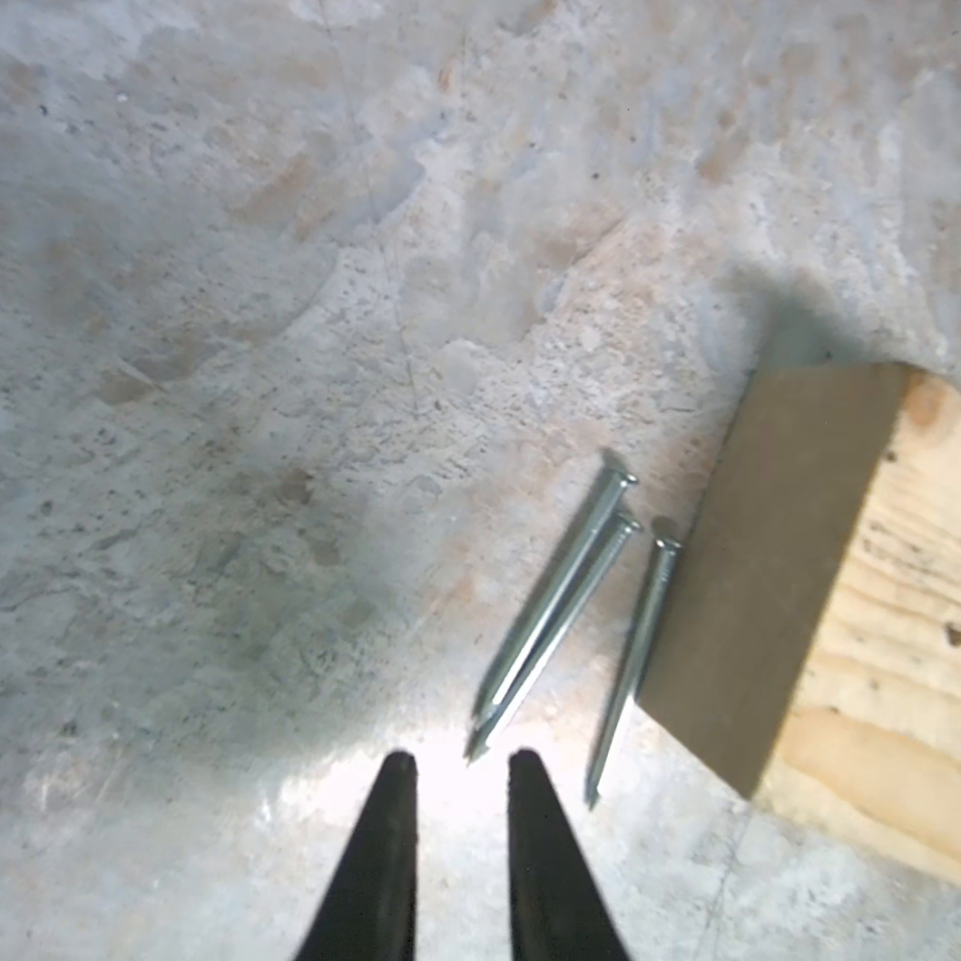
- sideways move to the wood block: Right by 92 millimeters.
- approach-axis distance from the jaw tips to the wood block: 20 millimeters.
